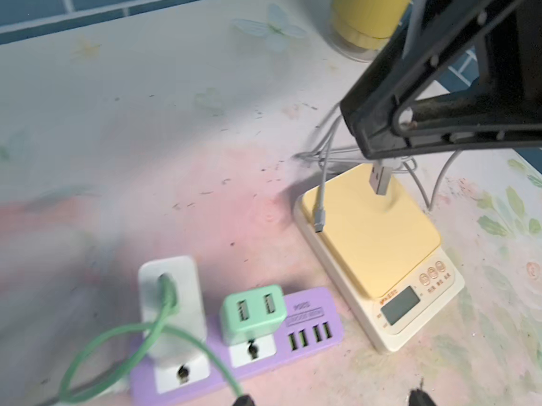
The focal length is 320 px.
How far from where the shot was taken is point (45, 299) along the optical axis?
26.8 cm

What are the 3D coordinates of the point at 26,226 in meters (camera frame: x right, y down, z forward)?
(-0.188, 0.018, 0.293)

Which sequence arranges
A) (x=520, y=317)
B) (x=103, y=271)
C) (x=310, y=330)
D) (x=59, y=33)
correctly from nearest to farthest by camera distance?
(x=310, y=330), (x=103, y=271), (x=520, y=317), (x=59, y=33)

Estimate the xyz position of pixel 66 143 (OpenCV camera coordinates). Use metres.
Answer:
(-0.182, -0.050, 0.337)

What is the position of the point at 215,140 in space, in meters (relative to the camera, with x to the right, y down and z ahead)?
(-0.057, -0.064, 0.372)

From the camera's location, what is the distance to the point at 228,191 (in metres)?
0.343

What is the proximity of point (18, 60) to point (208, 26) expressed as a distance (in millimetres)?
208

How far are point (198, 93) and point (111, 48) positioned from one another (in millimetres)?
103

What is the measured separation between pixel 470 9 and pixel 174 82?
1.221ft

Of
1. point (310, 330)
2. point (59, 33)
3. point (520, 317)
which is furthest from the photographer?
point (59, 33)

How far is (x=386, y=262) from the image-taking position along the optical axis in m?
0.296

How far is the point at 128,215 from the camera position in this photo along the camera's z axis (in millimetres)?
312

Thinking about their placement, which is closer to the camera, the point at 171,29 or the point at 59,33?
the point at 59,33

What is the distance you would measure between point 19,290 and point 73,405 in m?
0.091

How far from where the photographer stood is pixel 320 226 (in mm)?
301

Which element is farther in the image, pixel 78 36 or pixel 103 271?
pixel 78 36

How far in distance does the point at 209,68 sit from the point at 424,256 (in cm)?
33.6

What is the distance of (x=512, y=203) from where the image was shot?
42.8 centimetres

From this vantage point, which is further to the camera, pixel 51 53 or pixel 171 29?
pixel 171 29

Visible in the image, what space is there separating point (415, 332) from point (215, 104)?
0.322 metres

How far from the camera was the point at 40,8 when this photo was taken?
1.293 ft

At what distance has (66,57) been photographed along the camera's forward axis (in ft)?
1.275

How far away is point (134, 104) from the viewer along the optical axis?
1.230ft
